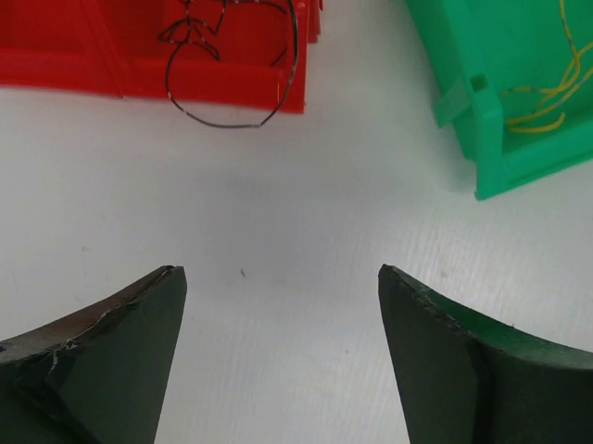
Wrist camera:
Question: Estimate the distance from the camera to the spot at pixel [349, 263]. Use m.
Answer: 0.274 m

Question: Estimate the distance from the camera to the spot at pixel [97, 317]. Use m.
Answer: 0.092 m

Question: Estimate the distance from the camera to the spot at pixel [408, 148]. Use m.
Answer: 0.267 m

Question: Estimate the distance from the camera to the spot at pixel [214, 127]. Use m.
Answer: 0.285 m

